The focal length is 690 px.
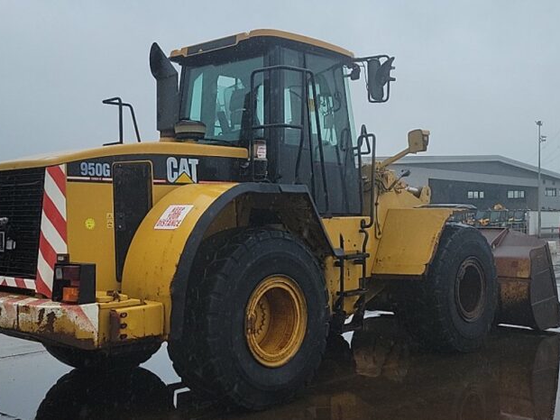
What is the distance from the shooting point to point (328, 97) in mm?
6430

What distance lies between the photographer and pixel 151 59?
5999mm

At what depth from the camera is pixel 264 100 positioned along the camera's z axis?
5726 millimetres

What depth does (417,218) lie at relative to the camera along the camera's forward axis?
22.4ft

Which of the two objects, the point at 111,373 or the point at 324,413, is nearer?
the point at 324,413

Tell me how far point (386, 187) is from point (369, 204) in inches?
14.5

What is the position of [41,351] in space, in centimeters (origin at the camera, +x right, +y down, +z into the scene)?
(-259, 153, 749)

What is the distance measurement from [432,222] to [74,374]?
12.0ft

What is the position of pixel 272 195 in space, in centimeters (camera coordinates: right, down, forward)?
(-6, -12, 537)

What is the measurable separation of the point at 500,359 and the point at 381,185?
6.72 feet

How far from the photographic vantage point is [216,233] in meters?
5.12

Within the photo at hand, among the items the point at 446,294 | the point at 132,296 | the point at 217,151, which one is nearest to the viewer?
the point at 132,296

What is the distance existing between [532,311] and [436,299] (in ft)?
6.03

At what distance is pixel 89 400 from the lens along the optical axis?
17.8ft

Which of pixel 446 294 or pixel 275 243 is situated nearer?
pixel 275 243

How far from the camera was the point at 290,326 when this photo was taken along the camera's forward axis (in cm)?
522

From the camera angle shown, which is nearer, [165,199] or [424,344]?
[165,199]

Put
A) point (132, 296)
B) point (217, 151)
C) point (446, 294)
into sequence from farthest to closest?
1. point (446, 294)
2. point (217, 151)
3. point (132, 296)

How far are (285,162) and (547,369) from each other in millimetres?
3067

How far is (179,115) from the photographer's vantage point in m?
6.35

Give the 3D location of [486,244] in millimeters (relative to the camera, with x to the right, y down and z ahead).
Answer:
(2176, 366, 7331)

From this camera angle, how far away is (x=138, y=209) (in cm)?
494

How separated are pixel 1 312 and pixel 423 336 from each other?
3997 millimetres
